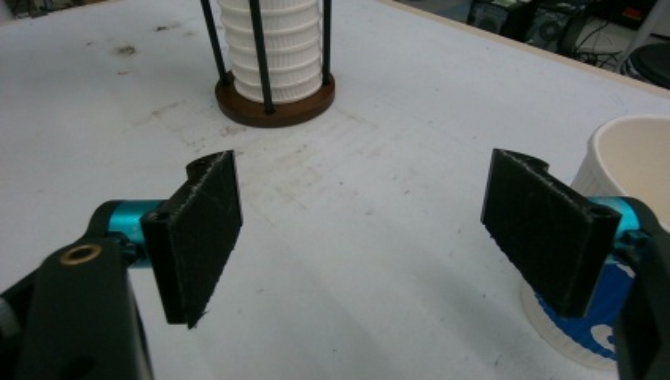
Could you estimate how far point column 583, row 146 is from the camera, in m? Depth: 0.268 meters.
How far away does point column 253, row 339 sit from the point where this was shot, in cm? 16.2 centimeters.
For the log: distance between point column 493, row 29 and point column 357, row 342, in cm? Estimated: 157.7 centimeters.
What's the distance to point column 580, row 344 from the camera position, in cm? Roughly 14.6 centimeters.
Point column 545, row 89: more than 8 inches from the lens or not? yes
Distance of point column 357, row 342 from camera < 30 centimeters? yes
